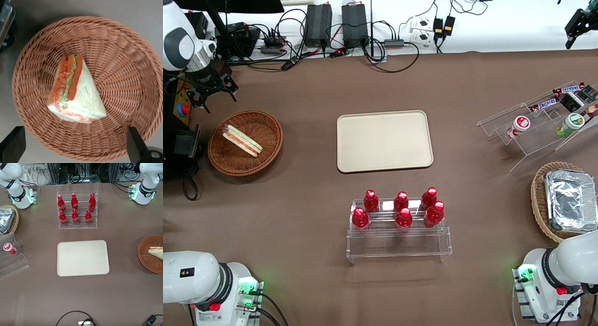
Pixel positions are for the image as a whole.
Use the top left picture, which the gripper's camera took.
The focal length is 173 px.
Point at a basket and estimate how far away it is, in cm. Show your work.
Location: (133, 76)
Edge pixels: (27, 128), (152, 48)
Size in pixels = √((152 - 27)² + (128 - 48)²) = 148 px
True size ≈ 29.2 cm
Depth = focal length × true size / size in pixels = 173 × 29.2 / 148 = 34.1 cm
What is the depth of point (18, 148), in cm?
13.4
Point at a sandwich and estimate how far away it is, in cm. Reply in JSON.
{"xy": [76, 92], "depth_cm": 25.5}
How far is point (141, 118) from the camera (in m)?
0.35
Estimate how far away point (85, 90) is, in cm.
28.3
